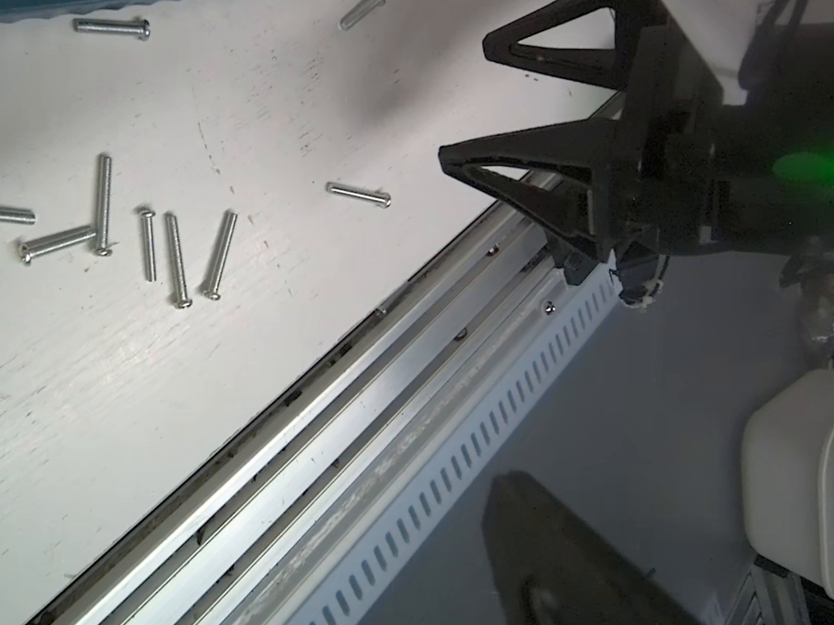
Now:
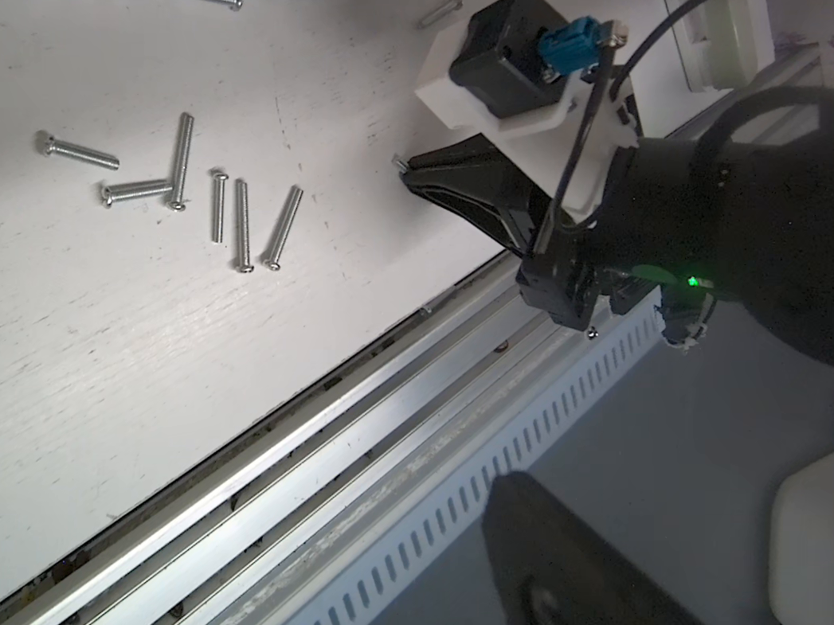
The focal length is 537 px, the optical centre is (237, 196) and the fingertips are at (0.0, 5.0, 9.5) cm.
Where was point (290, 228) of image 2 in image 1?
[228, 253]
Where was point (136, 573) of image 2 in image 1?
[107, 623]
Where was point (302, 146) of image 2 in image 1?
[231, 168]
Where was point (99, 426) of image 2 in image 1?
[47, 487]
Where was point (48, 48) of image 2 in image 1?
out of view
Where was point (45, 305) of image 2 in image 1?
out of view
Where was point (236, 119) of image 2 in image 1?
[157, 151]
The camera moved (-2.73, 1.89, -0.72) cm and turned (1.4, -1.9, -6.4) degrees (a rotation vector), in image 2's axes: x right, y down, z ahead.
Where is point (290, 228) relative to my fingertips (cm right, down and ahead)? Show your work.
Match in image 1: (228, 253)
Lens distortion: small
Corrected for the turn = (228, 253) rotated by (-1.4, 1.9, 6.4) degrees = (239, 266)
Shift in x = 239 − 290 = -51 px
Pixels from centre = 239 − 237 = 2 px
Depth = (focal length × move right − pixels from centre × move ahead) ÷ shift = (537 × (-2.73) − 2 × (-0.72)) ÷ (-51) = (-1466.01 − (-1.44)) ÷ (-51) = -1464.57 ÷ (-51) = 28.7 cm
Right of the camera = (x − centre x) × depth ÷ focal length = (290 − 237) × 28.7 ÷ 537 = 2.8 cm
Down from the camera = (y − centre y) × depth ÷ focal length = (228 − 196) × 28.7 ÷ 537 = 1.7 cm
Offset = (right, down, depth) − fingertips = (2.8, 1.7, 28.7) − (0.0, 5.0, 9.5) = (2.8, -3.3, 19.2) cm
Would the fingertips close on that exact spot? no
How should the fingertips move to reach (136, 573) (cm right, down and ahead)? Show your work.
Match in image 1: (107, 623)
Lens distortion: small
Corrected for the turn = (107, 623) rotated by (-1.4, 1.9, 6.4) degrees = (75, 624)
Shift in x = 75 − 136 = -61 px
Pixels from centre = 75 − 237 = -162 px
Depth = (focal length × move right − pixels from centre × move ahead) ÷ shift = (537 × (-2.73) − (-162) × (-0.72)) ÷ (-61) = (-1466.01 − 116.64) ÷ (-61) = -1582.65 ÷ (-61) = 25.9 cm
Right of the camera ≈ -4.9 cm
Down from the camera ≈ 17.1 cm
Offset = (right, down, depth) − fingertips = (-4.9, 17.1, 25.9) − (0.0, 5.0, 9.5) = (-4.9, 12.1, 16.4) cm
Would the fingertips close on that exact spot? no
